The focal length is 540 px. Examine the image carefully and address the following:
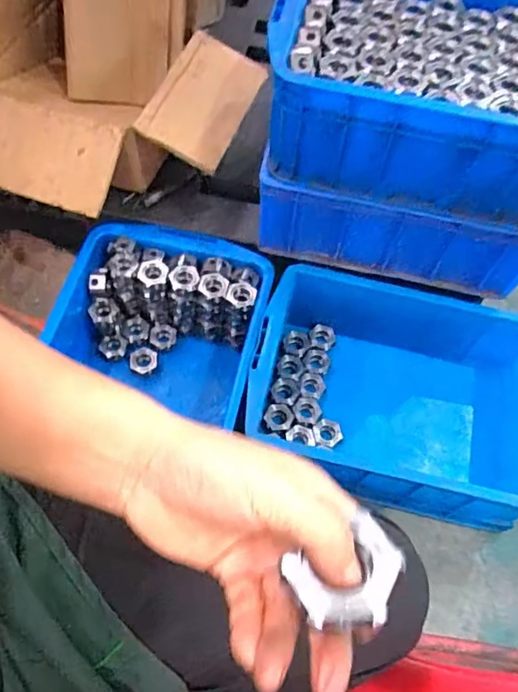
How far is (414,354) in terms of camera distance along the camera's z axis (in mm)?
1013

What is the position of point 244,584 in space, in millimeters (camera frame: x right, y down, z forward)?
(-7, 111, 238)

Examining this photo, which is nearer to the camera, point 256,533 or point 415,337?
point 256,533

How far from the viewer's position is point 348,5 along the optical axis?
778 millimetres

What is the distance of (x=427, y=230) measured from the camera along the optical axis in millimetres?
776

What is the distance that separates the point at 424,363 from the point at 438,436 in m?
0.16

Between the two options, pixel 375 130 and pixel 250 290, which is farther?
pixel 250 290

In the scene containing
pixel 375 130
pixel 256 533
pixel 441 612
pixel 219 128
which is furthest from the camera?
pixel 219 128

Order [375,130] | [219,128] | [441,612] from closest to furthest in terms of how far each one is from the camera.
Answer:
[375,130], [441,612], [219,128]

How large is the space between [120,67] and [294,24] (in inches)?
18.38

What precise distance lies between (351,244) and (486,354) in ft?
1.04

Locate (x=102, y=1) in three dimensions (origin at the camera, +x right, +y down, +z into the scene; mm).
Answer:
(-270, -579, 980)

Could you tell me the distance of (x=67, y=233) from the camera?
102.2 centimetres

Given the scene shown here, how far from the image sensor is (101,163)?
32.48 inches

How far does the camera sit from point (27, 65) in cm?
97.1

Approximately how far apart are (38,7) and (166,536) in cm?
100.6

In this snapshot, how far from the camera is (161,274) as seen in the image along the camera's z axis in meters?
0.87

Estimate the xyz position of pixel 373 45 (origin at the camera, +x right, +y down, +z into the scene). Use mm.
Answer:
(146, -378, 735)

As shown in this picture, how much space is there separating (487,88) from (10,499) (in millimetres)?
705

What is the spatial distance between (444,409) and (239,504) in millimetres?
810

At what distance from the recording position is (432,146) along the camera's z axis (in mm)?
670

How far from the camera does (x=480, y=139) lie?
64.5cm

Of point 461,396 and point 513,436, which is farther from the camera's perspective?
point 461,396
